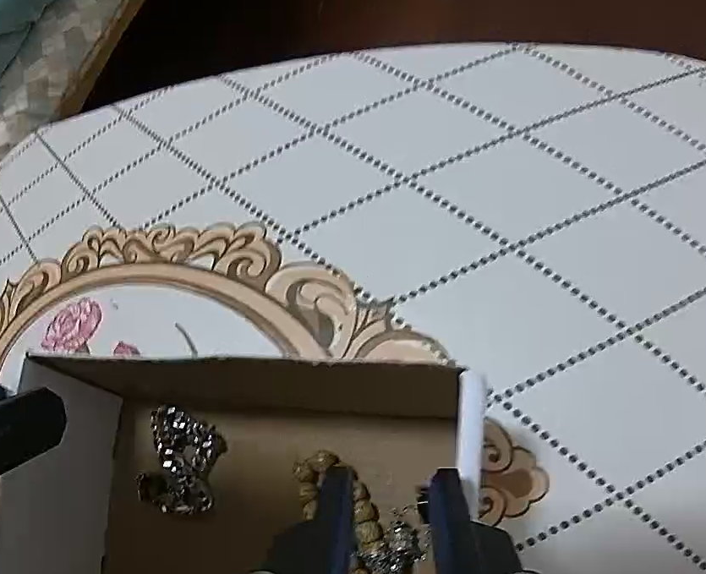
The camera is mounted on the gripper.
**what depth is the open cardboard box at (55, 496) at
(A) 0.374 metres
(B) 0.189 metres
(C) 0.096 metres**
(B)

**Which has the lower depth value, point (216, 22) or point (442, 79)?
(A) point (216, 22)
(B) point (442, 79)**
(B)

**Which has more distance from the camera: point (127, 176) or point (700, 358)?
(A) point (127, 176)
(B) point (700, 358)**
(A)

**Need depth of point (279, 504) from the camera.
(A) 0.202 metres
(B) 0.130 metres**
(A)

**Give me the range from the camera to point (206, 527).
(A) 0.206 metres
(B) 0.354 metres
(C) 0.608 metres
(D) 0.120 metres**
(A)

